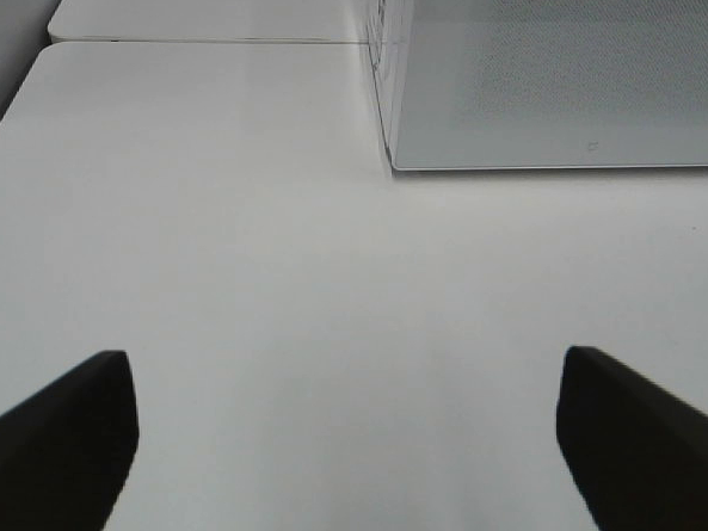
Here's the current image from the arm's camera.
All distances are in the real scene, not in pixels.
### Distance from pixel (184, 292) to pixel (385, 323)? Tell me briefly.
That's roughly 0.152 m.

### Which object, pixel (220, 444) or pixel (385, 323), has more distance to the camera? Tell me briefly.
Pixel (385, 323).

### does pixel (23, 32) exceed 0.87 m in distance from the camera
No

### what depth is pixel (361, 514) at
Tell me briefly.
Depth: 0.343 m.

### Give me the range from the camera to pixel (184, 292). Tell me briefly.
0.443 m.

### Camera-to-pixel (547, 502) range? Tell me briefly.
The depth is 0.351 m.

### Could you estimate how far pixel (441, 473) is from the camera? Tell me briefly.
It's 0.360 m away.

